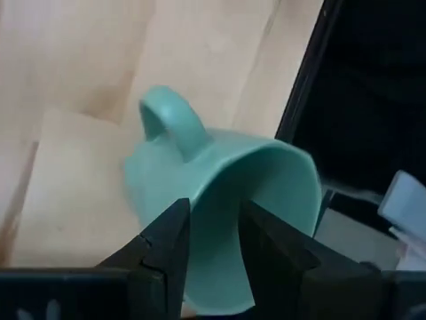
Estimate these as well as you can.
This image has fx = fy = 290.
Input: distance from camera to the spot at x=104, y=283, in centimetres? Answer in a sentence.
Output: The spot at x=104, y=283 sits 3 centimetres from the camera.
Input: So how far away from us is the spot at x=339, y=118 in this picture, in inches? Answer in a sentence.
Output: The camera sees the spot at x=339, y=118 at a depth of 12 inches.
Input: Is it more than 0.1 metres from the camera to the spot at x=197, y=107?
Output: yes
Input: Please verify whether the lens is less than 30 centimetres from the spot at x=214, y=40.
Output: yes
